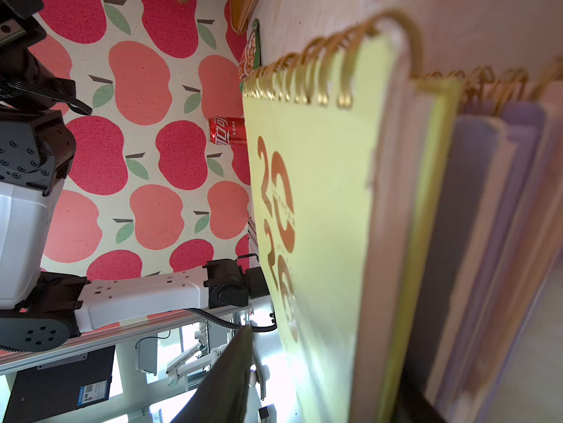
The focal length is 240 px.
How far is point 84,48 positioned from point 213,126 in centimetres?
34.7

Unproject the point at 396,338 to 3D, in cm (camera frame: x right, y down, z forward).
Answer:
(2.7, 2.8, 5.4)

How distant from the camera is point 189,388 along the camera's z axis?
9.134 ft

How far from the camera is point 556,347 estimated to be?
0.343 ft

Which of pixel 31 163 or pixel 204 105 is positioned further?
pixel 204 105

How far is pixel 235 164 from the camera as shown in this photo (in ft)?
2.583

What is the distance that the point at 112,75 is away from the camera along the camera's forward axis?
63.3cm

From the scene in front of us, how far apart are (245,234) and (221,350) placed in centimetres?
86.2

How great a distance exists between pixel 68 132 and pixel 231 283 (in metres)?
0.329

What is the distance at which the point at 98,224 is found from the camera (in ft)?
2.332

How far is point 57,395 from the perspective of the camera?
0.804 meters

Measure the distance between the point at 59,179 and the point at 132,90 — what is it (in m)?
0.410

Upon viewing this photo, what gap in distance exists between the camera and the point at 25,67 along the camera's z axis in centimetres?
25.9

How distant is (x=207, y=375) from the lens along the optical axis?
0.075 m

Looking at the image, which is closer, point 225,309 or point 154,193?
point 225,309

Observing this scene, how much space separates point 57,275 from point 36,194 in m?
0.180

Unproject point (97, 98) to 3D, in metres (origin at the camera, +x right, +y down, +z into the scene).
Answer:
(-0.458, -0.264, 0.635)

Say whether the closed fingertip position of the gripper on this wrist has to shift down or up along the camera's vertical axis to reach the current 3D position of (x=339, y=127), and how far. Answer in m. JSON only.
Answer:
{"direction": "up", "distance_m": 0.064}

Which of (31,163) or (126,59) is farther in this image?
(126,59)

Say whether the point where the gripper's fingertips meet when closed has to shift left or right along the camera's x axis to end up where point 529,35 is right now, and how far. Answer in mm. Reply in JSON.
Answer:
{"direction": "right", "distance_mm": 111}

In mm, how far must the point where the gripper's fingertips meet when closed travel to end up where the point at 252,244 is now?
708

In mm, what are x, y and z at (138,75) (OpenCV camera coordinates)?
(-371, -332, 650)

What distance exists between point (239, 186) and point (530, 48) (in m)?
0.759

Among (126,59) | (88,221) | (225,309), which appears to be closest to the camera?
(225,309)

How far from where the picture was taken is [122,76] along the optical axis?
64.0 centimetres

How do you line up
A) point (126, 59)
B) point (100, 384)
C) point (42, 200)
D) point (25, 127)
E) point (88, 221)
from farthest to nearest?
point (100, 384), point (88, 221), point (126, 59), point (42, 200), point (25, 127)

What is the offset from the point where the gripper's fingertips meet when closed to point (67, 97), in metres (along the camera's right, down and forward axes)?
(-0.268, -0.176, 0.213)
